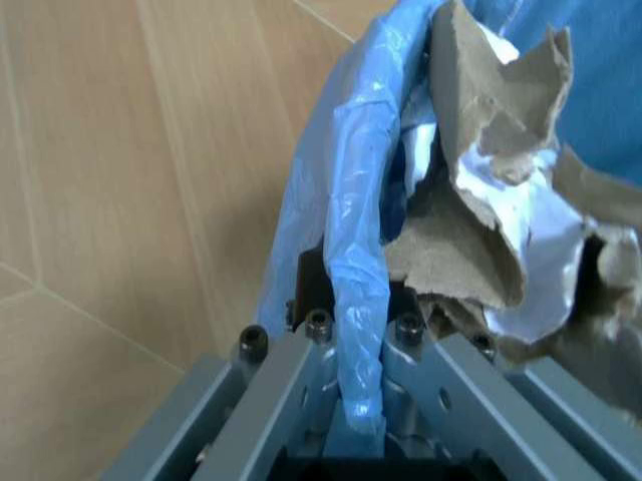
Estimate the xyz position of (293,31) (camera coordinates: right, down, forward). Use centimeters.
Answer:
(-3.6, -23.1, 47.5)

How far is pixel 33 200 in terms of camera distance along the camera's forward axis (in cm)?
34.8

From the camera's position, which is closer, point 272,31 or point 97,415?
point 97,415

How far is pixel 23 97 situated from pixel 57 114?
0.040m

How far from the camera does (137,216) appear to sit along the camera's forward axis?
0.368 m

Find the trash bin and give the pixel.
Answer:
(346,231)

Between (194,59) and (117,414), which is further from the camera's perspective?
(194,59)

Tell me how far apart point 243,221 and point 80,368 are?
0.200 metres

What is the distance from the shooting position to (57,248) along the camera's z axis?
34.2 cm

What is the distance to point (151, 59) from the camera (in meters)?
0.416

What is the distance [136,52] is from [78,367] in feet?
0.953

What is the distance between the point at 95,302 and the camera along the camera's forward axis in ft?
1.120

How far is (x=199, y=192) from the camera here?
1.276 feet

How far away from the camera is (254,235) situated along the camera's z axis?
0.392 metres

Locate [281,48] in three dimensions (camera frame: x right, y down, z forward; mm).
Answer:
(-52, -207, 463)

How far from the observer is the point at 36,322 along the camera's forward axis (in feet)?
1.067

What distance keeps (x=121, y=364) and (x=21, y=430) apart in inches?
3.52
